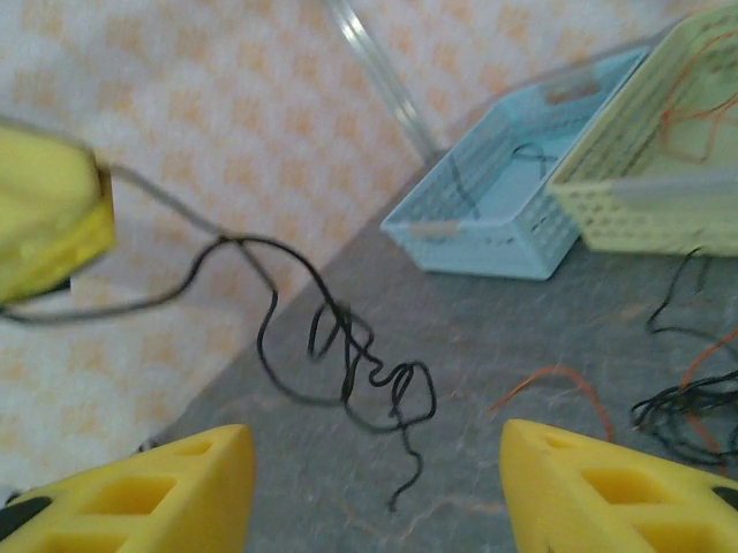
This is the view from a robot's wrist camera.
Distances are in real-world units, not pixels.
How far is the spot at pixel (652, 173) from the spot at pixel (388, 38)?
53.8 cm
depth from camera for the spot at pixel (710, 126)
44.2 cm
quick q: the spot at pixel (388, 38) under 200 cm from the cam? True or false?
true
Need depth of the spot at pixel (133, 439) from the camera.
69.8 cm
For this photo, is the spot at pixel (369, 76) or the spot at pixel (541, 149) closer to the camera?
the spot at pixel (541, 149)
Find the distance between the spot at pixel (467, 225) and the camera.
41.5 cm
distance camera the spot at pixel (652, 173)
44.3 cm
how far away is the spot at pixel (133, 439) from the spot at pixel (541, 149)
75.2 cm
